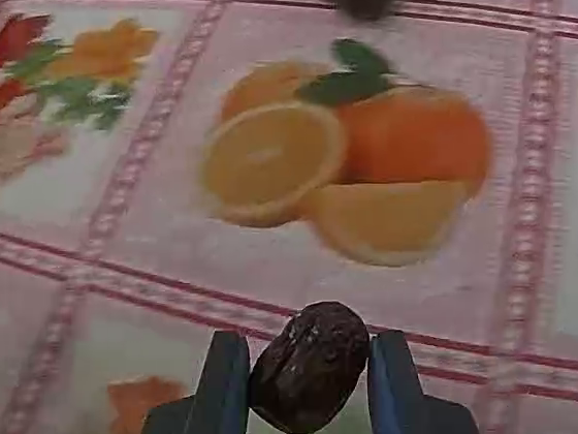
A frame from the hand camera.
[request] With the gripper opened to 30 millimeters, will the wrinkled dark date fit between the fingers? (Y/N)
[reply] Y
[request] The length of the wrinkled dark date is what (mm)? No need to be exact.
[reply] ~27 millimeters
